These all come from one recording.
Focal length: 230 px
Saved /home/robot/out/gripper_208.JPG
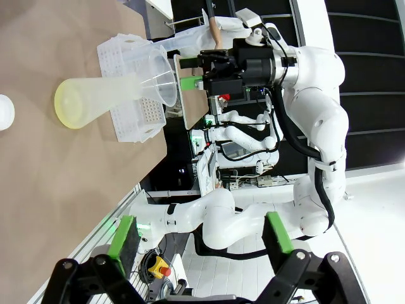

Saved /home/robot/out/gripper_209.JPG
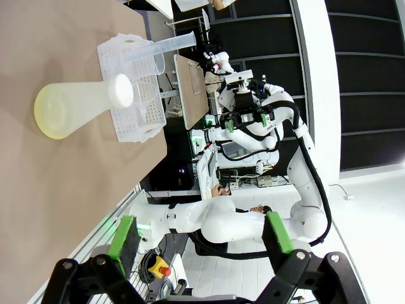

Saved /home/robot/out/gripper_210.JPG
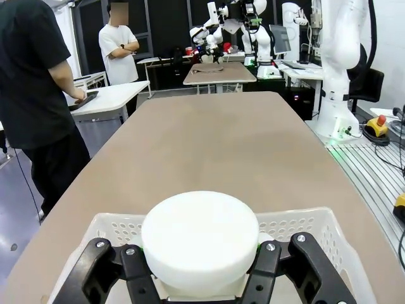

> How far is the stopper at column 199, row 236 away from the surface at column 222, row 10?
~0.74m
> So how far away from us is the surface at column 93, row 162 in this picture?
~0.54m
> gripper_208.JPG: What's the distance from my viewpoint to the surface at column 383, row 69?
~3.56m
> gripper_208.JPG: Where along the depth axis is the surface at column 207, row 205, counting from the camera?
~0.79m
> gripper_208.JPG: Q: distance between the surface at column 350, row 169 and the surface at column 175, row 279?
~4.74m
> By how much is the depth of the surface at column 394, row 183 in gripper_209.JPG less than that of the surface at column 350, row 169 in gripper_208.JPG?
0.77m
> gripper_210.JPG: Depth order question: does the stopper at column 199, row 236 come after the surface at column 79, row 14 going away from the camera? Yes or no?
no
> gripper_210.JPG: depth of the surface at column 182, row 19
~4.08m
